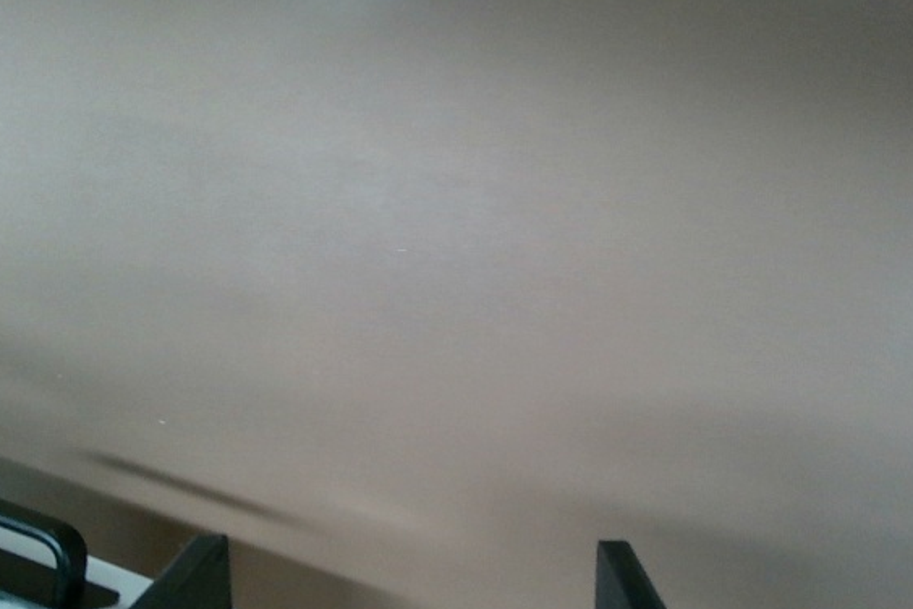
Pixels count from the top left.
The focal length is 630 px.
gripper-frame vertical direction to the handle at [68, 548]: Down.
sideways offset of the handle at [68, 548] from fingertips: 7 inches to the left.
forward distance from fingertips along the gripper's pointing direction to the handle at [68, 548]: 5 inches.
